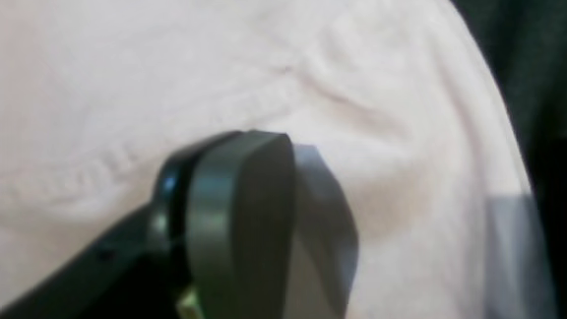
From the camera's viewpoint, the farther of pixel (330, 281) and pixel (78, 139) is pixel (78, 139).
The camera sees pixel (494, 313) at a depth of 9.6 centimeters.
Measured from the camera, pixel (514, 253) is 9.7 centimeters away.
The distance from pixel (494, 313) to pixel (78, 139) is 11.0 centimeters.
